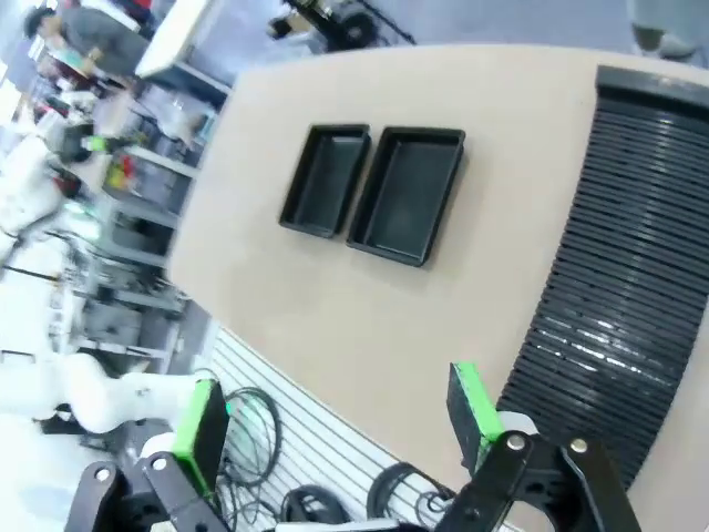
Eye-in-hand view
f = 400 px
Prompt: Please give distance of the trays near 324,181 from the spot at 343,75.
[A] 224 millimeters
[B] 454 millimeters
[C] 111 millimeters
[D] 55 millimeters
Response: [A]

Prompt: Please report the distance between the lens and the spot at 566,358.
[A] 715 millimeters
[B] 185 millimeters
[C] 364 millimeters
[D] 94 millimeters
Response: [C]

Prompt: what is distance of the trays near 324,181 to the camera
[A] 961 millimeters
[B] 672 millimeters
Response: [B]

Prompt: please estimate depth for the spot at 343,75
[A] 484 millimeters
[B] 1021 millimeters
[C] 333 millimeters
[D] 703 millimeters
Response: [D]

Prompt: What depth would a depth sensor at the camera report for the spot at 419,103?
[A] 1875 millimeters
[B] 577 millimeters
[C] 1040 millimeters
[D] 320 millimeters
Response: [B]

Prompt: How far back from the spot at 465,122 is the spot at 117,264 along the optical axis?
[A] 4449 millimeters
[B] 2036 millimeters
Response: [B]

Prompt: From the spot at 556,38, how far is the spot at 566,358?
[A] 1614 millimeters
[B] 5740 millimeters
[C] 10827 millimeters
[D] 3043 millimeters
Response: [A]

